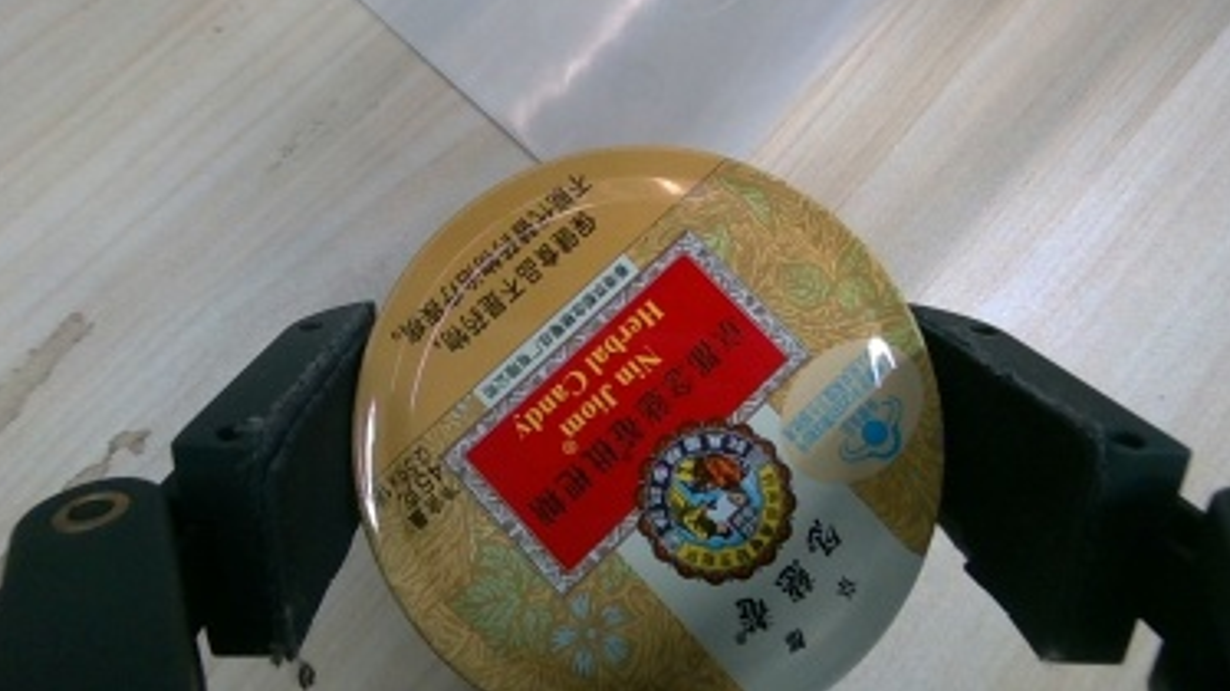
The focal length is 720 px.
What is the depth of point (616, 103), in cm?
16.0
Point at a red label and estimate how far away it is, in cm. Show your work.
Location: (682, 360)
Opposite edges: (516, 514), (733, 303)
Span in pixels = √((733 − 516)² + (514 − 303)²) = 303 px
True span ≈ 3.3 cm
Depth = focal length × true span / span in pixels = 720 × 3.3 / 303 = 7.8 cm
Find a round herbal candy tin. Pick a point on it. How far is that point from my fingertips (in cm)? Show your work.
Where the fingertips would meet: pixel (633, 350), depth ≈ 11.4 cm
Round herbal candy tin: pixel (646, 449), depth ≈ 7.7 cm
Ahead = object depth − fingertip depth = 7.7 − 11.4 = -3.7 cm
Right of the fingertips ≈ -0.2 cm
Down from the fingertips ≈ 0.8 cm
Total distance = √(ahead² + right² + down²) = √((-3.7)² + (-0.2)² + 0.8²) = 3.8 cm
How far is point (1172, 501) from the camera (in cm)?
6.5
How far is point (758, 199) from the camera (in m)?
0.083
